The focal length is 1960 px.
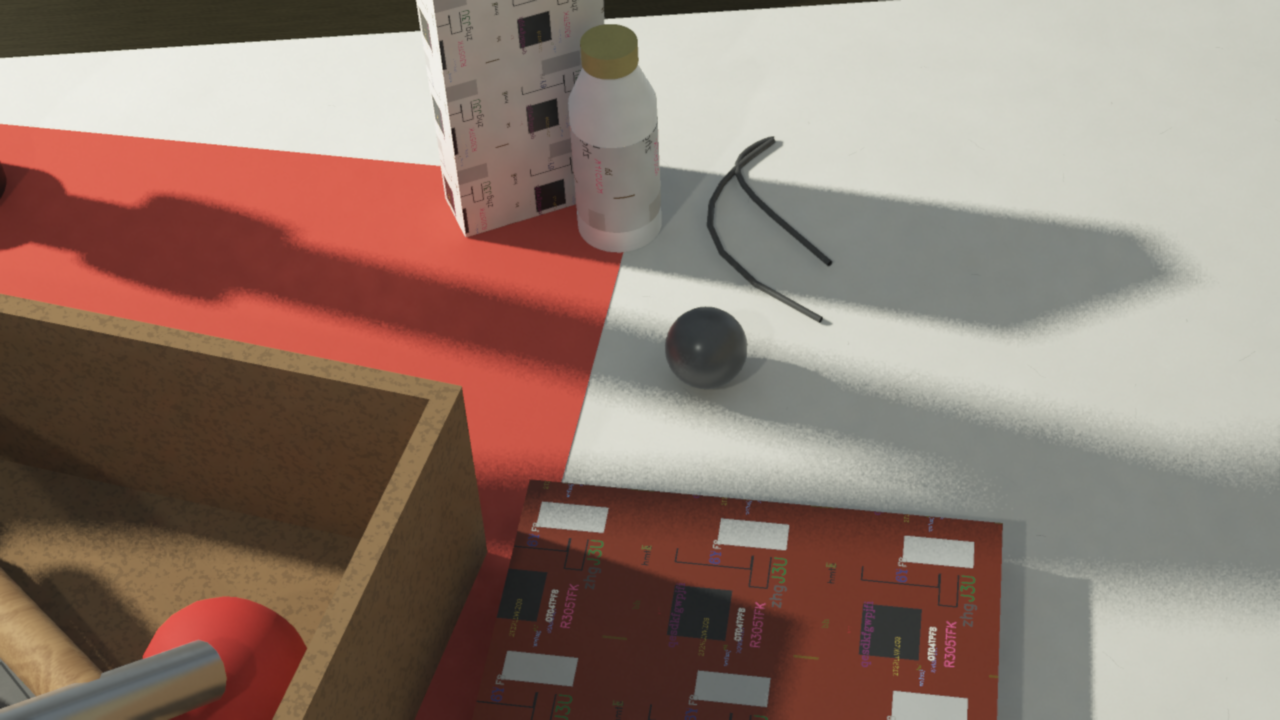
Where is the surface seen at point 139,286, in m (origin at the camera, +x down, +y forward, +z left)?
(-0.041, 1.088, 0.277)

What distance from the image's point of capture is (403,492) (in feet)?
2.708

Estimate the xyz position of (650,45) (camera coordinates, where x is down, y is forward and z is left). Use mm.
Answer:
(-195, 1218, -7)

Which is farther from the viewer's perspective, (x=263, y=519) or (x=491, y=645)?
(x=263, y=519)

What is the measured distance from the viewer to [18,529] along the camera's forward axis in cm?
97.0

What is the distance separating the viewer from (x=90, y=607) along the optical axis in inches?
36.83

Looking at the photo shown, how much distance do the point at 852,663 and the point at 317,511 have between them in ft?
0.885

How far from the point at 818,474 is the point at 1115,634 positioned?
165 millimetres

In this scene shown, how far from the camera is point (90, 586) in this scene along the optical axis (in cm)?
94.4

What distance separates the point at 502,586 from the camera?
939 mm

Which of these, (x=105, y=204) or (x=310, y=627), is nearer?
(x=310, y=627)

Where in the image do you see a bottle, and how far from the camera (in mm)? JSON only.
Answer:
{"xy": [615, 143], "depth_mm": 1034}

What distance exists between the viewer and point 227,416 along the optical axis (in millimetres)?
915

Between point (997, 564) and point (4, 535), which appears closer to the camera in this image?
point (997, 564)

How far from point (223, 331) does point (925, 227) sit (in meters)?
0.391

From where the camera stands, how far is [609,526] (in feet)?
3.048

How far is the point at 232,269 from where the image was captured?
1.095 meters

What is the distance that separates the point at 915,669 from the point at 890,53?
0.468 m
